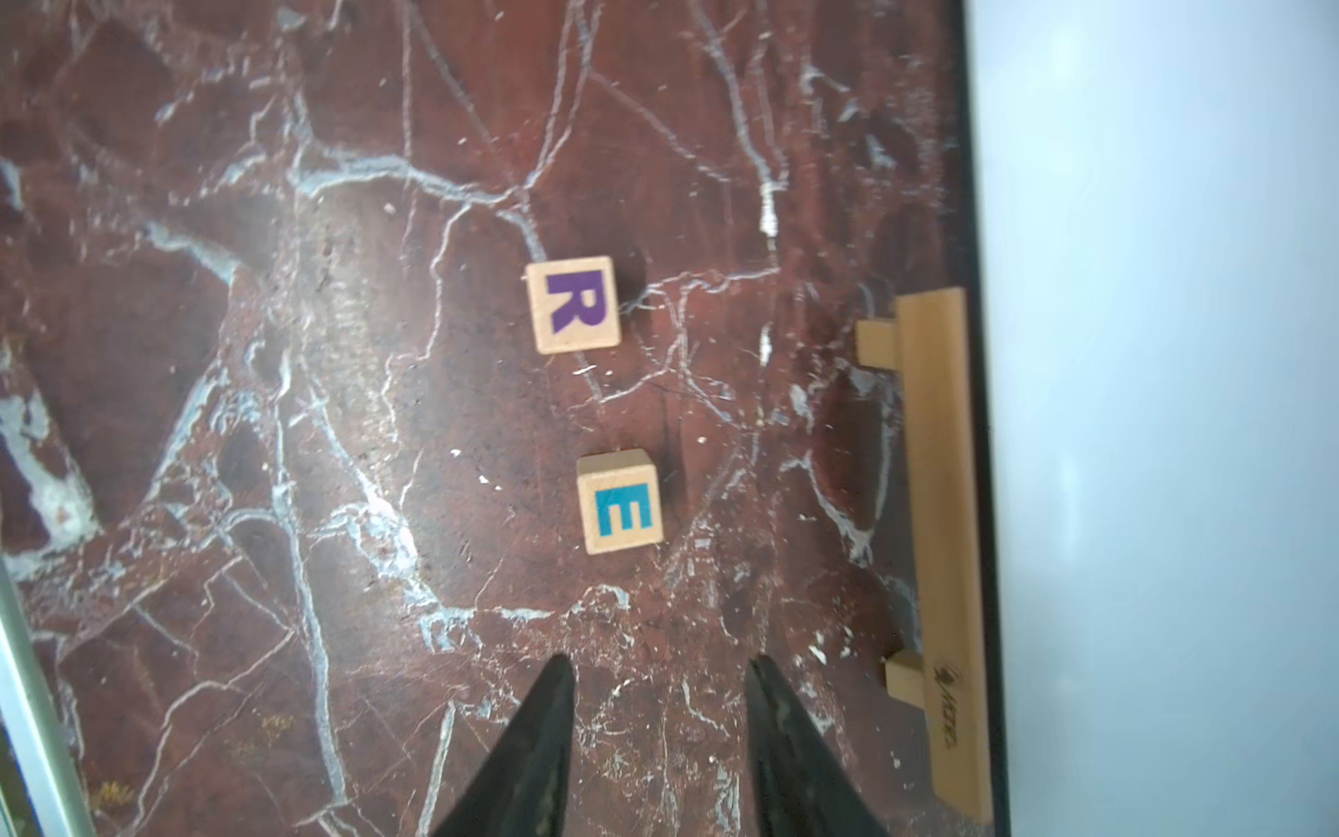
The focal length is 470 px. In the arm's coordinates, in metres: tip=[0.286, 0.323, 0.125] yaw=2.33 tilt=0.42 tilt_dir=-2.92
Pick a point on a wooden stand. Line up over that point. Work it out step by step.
Wooden stand: at (943, 543)
Spot straight below the gripper: (611, 531)
Offset right in the image ≈ 0.117 m
Offset up in the image ≈ -0.002 m
Image right, in the arm's axes = (cos(yaw), sin(yaw)) = (cos(2.33), sin(2.33)) = (-0.688, 0.725)
Image up, in the arm's axes = (-sin(yaw), cos(yaw)) = (-0.725, -0.688)
Move = offset right · image right + offset up · image up = 0.117 · (-0.688, 0.725) + (-0.002) · (-0.725, -0.688) = (-0.079, 0.086) m
New position = tip + move = (0.286, 0.323) + (-0.079, 0.086) = (0.207, 0.409) m
Distance to move = √((-0.079)² + 0.086²) = 0.117 m
Lined up already (within 0.02 m)? 0.117 ≥ 0.02, so no
